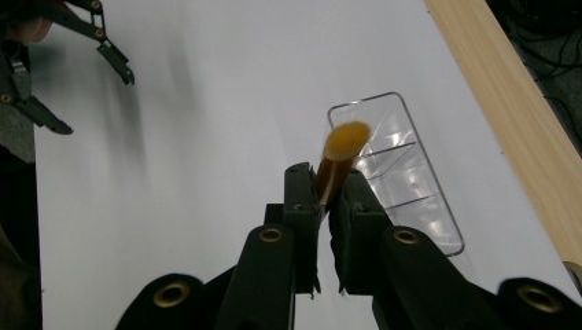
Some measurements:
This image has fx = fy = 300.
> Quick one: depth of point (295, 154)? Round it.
33 centimetres
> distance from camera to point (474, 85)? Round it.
38 centimetres
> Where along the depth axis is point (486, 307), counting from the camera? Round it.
5 centimetres
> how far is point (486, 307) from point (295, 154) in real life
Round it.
28 centimetres
